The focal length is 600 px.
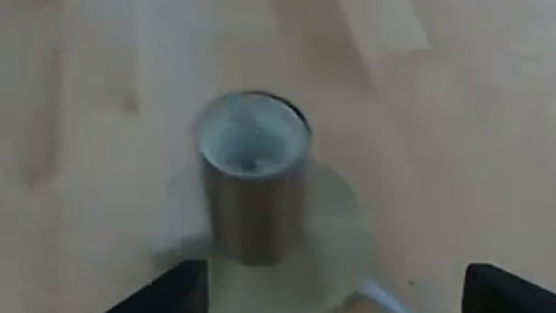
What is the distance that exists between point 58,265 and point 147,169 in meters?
0.065

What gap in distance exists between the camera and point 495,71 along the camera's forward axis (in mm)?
352

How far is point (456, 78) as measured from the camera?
0.348 meters

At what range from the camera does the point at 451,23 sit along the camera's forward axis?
1.246 ft

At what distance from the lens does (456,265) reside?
271 millimetres

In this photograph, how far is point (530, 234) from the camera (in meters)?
0.281

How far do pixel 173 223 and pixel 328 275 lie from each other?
7.6 cm

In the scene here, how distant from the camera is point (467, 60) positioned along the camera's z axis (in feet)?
1.176

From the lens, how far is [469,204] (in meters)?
0.292

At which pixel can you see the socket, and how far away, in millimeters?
(254, 175), 208 millimeters

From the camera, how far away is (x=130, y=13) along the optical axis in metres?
0.388

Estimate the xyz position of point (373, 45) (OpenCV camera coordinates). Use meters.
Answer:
(0.058, -0.067, 0.368)

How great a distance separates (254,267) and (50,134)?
145 mm

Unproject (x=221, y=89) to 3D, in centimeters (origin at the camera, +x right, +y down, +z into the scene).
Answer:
(-3.2, -3.8, 34.4)

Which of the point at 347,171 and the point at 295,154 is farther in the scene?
the point at 347,171

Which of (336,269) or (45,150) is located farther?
(45,150)

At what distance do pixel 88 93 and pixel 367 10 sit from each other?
7.12 inches

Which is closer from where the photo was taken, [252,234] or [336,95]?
[252,234]
